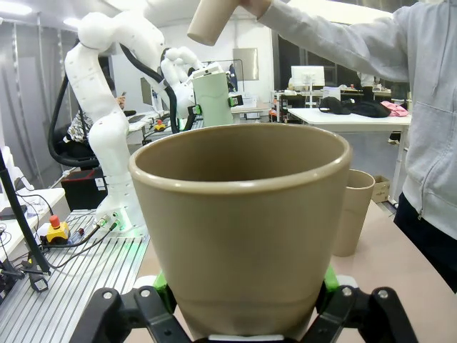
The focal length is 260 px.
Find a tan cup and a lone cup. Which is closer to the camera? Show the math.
Tan cup: pixel (239, 229), depth ~ 6.8 cm
Lone cup: pixel (353, 210), depth ~ 42.3 cm
Depths: 6.8 < 42.3
Closer to the camera: tan cup
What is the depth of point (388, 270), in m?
0.417
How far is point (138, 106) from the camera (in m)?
3.271
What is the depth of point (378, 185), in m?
2.147
